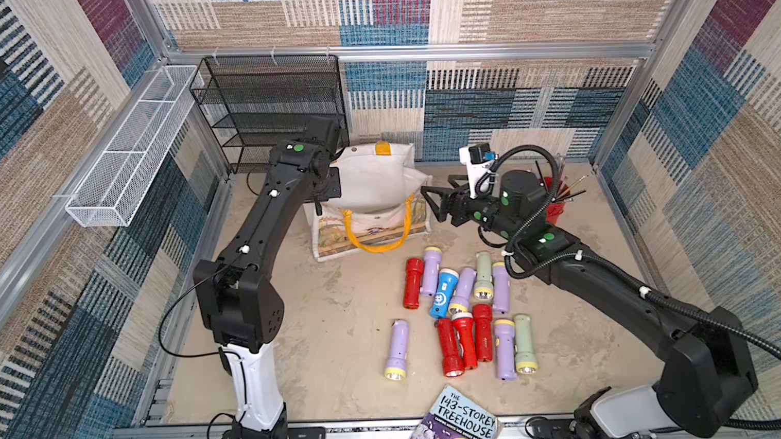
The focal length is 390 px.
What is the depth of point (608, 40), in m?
0.961
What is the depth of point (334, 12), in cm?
89.4
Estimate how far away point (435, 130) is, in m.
1.182
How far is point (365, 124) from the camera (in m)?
1.161
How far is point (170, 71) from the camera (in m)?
0.942
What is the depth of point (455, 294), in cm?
92.5
